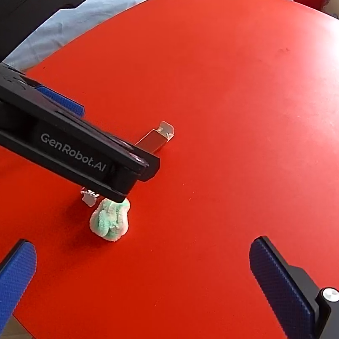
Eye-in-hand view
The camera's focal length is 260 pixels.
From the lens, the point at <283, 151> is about 22 cm away.
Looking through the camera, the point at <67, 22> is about 53 cm away.
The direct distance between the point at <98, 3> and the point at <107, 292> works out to 66 cm.
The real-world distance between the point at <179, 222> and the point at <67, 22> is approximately 59 cm.
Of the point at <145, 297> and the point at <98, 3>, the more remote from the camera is the point at <98, 3>.
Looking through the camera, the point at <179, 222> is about 18 cm away.
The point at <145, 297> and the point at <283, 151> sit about 17 cm from each other.
